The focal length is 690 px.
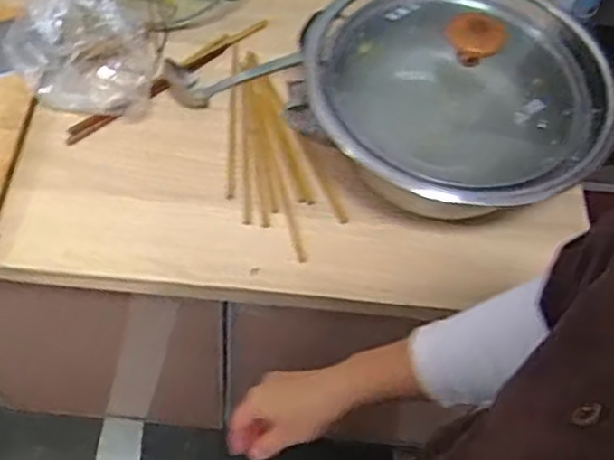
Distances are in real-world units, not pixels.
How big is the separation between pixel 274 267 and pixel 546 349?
17.66 inches

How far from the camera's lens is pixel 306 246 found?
734mm

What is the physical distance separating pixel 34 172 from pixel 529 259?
54.6 cm

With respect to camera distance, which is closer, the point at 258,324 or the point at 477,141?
the point at 477,141

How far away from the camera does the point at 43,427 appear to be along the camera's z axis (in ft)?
4.21

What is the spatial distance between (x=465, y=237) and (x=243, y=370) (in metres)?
0.38

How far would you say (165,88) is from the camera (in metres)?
0.81

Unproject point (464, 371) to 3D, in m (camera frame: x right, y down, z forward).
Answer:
(0.112, 0.101, 0.494)

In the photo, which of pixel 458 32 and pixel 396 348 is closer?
pixel 396 348

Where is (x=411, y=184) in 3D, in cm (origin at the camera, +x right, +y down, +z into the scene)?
(9.7, -4.2, 63.9)

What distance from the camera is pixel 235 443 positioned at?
1.990ft

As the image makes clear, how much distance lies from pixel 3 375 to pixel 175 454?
37.2cm

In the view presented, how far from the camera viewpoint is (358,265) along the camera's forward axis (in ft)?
2.38

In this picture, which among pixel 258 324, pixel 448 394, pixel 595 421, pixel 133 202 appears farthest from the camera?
pixel 258 324

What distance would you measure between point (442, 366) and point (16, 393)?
0.87 metres

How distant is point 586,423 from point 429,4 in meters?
0.64

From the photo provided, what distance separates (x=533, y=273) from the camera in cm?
73.3

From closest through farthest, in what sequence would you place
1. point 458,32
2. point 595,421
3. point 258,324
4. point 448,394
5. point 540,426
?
point 595,421, point 540,426, point 448,394, point 458,32, point 258,324

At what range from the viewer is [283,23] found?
2.901 feet

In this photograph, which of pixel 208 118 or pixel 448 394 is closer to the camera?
pixel 448 394

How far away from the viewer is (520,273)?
73.2 cm

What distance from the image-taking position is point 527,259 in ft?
2.43

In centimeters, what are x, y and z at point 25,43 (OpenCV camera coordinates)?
(-31.6, -20.9, 76.0)
